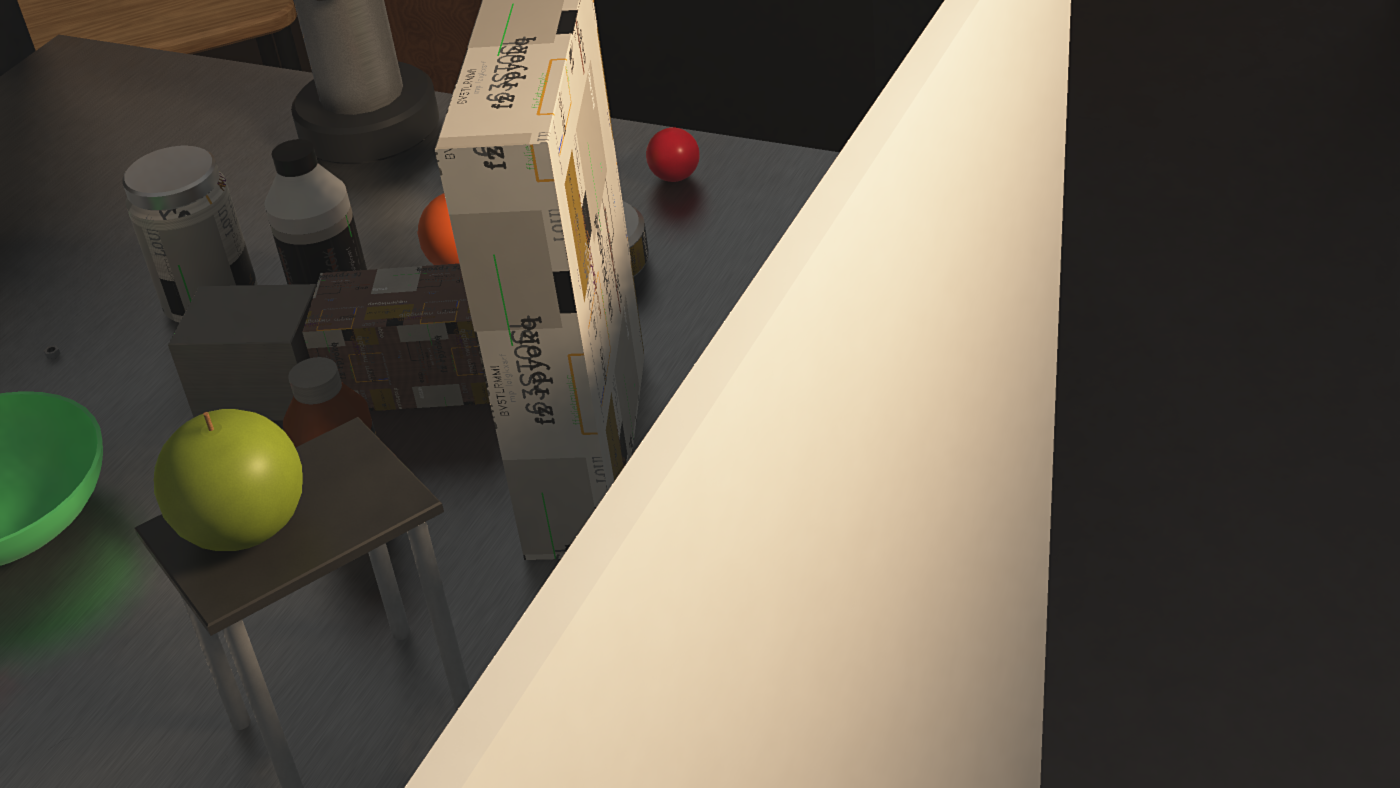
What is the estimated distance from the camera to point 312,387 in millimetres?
1090

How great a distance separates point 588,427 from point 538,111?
0.641ft

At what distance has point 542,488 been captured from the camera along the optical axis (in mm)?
1080

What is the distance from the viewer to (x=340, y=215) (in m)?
1.30

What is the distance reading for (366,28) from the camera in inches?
57.69

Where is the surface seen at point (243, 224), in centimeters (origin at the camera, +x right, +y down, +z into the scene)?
(-36.9, -13.7, 145.4)

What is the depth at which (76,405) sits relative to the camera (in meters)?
1.21

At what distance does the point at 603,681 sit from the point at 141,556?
0.51m

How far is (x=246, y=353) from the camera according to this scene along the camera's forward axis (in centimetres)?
121.4

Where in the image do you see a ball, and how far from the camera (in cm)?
[672,154], 141.2 cm

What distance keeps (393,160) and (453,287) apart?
319 millimetres

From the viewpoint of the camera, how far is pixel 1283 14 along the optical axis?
332.1 cm

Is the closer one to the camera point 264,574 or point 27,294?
point 264,574

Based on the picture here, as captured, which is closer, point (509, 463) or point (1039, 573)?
point (509, 463)

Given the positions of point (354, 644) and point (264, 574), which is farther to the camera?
point (354, 644)

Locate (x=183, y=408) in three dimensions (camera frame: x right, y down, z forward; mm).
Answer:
(-365, 10, 1273)

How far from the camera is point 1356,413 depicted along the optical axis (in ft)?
8.06

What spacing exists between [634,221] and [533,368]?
34.2 cm
